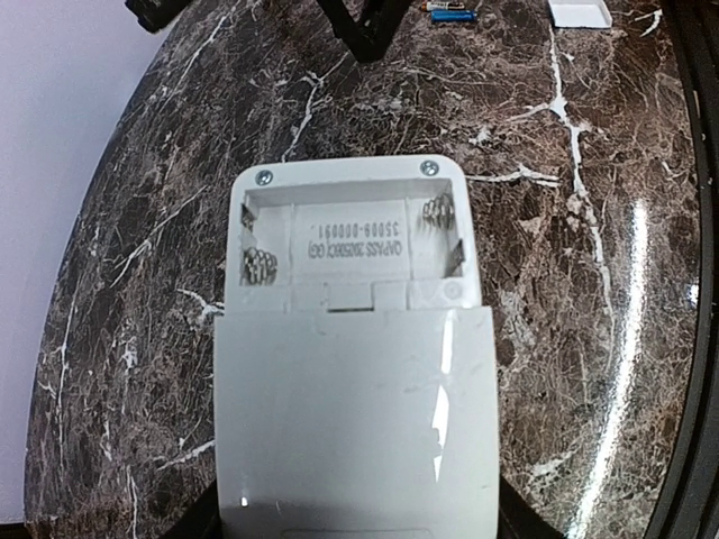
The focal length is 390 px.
Q: Tell me the distance between the camera and the surface at (453, 295). In mm, please. Format: JSON
A: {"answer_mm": 71}
Q: Where along the depth axis is the surface at (243, 17), counting from the camera? In mm, please. Format: JSON
A: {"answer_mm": 446}
Q: Please report the distance between the lens and the surface at (66, 199). In mm, please. Format: JSON
A: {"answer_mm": 479}
